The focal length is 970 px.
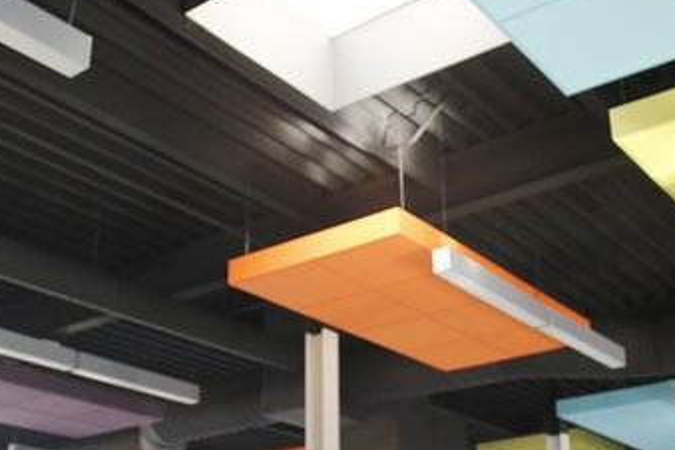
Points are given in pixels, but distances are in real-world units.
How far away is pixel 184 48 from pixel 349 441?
726 centimetres

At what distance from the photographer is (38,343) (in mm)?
8231

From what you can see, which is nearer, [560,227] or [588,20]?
[588,20]

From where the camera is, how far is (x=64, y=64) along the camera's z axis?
4.27 meters

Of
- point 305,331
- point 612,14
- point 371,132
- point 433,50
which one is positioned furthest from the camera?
point 305,331

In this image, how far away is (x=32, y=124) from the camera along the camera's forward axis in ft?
21.8

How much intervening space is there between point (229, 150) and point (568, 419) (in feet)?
19.6

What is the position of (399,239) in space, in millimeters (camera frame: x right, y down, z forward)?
(373, 93, 5811)

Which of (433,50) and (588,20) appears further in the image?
(433,50)

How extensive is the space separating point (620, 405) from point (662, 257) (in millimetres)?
2099

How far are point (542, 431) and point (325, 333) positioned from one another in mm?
5518

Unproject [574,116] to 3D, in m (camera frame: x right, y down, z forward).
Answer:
(1.51, -0.69, 6.16)

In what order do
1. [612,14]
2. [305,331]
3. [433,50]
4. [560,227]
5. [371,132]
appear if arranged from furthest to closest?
[305,331] > [560,227] > [371,132] > [433,50] > [612,14]

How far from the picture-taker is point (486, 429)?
13.7 metres

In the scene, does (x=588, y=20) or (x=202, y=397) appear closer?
(x=588, y=20)

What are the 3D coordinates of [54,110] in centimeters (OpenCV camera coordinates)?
(-174, -69, 643)

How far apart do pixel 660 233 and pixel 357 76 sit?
11.6 feet

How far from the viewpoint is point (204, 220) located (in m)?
7.94

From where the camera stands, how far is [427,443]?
465 inches

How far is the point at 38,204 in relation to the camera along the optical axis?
25.2ft

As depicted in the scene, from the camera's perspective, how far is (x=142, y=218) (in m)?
7.92

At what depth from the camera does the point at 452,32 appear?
5.22 m

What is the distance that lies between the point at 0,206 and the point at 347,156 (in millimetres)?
2707
